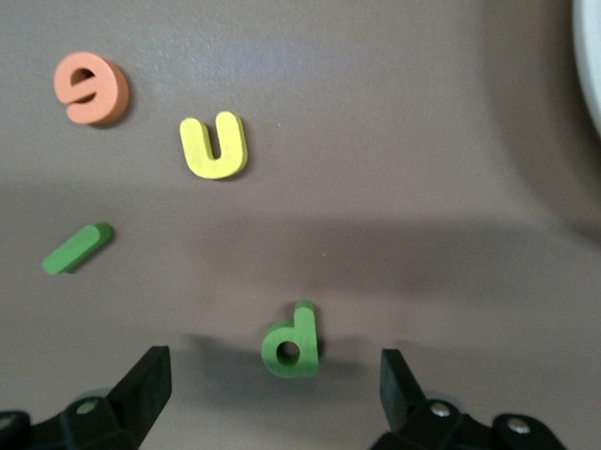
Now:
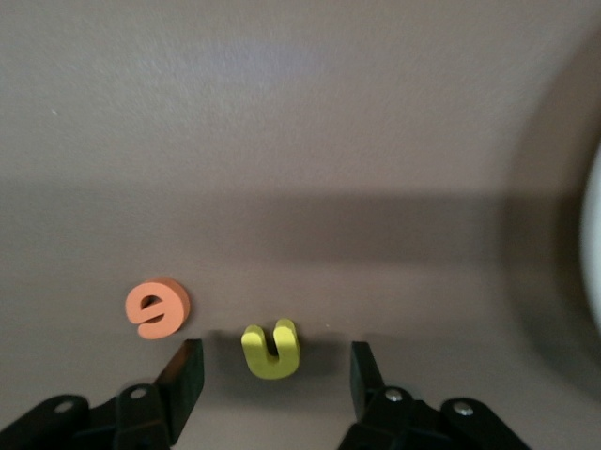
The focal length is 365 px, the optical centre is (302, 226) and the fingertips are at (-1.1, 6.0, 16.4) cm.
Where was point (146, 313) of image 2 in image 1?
[77, 90]
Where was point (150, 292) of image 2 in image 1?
[83, 65]
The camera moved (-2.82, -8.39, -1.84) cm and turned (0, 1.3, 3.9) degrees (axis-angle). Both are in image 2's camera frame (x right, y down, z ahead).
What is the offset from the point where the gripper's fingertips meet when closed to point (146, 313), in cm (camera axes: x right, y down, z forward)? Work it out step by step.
Match in image 1: (77, 90)
Lens distortion: small
Without the rotation = (77, 90) rotated by (0, -1.3, -3.9) degrees = (56, 104)
Disparity in y = 104 - 313 = -209 px
Pixels from centre = 104 - 226 = -122 px
Depth = (focal length · move down - pixels from centre · move ahead) / disparity = (365 · (-8.39) - (-122) · (-1.84)) / (-209) = (-3062.35 - 224.48) / (-209) = -3286.83 / (-209) = 15.7 cm
Right of the camera = (x - centre x) · depth / focal length = (146 - 302) · 15.7 / 365 = -6.7 cm
Down from the camera = (y - centre y) · depth / focal length = (313 - 226) · 15.7 / 365 = 3.7 cm
From the fingertips = (right, down, depth) - fingertips = (-6.7, 3.7, 15.7) - (-1.1, 6.0, 16.4) = (-5.6, -2.3, -0.7) cm
Would the fingertips close on that exact spot? no
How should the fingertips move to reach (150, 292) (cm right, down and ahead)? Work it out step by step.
Match in image 1: (83, 65)
Lens distortion: small
Without the rotation = (83, 65) rotated by (0, -1.3, -3.9) degrees = (61, 78)
Disparity in y = 78 - 292 = -214 px
Pixels from centre = 78 - 226 = -148 px
Depth = (focal length · move down - pixels from centre · move ahead) / disparity = (365 · (-8.39) - (-148) · (-1.84)) / (-214) = (-3062.35 - 272.32) / (-214) = -3334.67 / (-214) = 15.6 cm
Right of the camera = (x - centre x) · depth / focal length = (150 - 302) · 15.6 / 365 = -6.5 cm
Down from the camera = (y - centre y) · depth / focal length = (292 - 226) · 15.6 / 365 = 2.8 cm
From the fingertips = (right, down, depth) - fingertips = (-6.5, 2.8, 15.6) - (-1.1, 6.0, 16.4) = (-5.4, -3.2, -0.8) cm
Would the fingertips close on that exact spot? no
